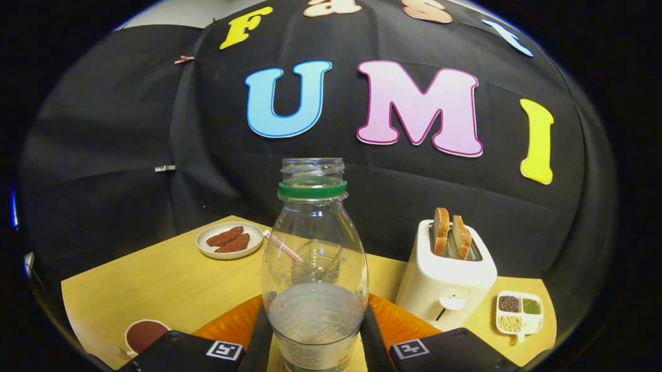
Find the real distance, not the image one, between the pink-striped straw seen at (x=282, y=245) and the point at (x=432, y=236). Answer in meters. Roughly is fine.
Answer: Around 0.29 meters, point to point.
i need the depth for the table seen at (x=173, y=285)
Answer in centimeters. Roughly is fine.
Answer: It's 31 centimeters away.
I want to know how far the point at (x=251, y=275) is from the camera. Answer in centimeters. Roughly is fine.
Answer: It's 40 centimeters away.
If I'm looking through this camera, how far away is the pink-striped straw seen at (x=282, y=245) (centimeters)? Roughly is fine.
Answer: It's roughly 9 centimeters from the lens.
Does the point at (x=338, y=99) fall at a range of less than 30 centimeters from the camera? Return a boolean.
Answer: false
